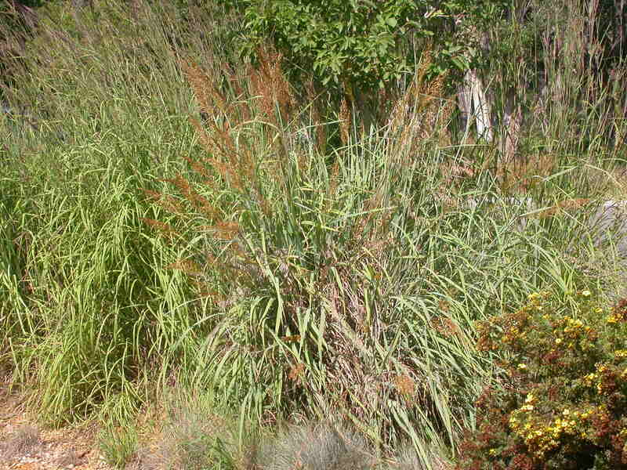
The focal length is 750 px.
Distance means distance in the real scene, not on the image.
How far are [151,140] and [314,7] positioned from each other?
155 cm

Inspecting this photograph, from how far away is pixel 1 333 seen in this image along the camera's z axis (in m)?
5.24

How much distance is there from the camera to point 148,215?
4.90 m

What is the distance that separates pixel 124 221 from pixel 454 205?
81.6 inches

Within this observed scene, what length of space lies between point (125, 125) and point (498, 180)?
2542mm

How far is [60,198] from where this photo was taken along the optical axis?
506cm

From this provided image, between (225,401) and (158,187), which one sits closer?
(225,401)

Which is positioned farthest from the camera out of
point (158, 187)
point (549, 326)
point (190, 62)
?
point (158, 187)

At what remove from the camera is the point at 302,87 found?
623 cm

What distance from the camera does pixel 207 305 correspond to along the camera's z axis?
451 cm

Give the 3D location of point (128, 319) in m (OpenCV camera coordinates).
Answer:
(-1.19, 0.54, 4.80)

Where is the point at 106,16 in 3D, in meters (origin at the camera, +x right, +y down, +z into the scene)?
(-1.55, -1.64, 5.60)

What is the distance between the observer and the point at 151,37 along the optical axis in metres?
5.32

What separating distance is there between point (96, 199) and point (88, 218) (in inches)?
6.9

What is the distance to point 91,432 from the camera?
4.68 m

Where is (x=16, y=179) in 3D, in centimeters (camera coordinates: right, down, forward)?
(-215, -40, 544)

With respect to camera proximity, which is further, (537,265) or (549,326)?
(537,265)

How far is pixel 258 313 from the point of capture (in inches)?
160

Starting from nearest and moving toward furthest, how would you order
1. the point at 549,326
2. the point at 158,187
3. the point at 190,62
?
the point at 549,326
the point at 190,62
the point at 158,187

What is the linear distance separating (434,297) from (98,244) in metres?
2.12

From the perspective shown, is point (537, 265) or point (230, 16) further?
point (230, 16)

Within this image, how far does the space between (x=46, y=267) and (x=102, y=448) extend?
1.28 metres

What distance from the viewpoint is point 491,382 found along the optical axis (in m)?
3.98
